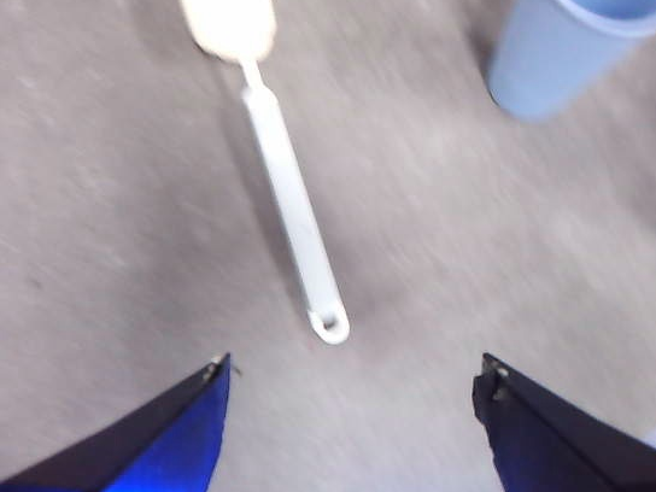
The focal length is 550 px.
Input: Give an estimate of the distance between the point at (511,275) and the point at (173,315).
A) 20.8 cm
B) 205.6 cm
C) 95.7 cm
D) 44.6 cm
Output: A
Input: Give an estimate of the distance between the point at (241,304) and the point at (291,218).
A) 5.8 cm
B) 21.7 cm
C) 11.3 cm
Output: A
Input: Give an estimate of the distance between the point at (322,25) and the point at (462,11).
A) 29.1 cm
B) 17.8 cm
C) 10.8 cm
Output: C
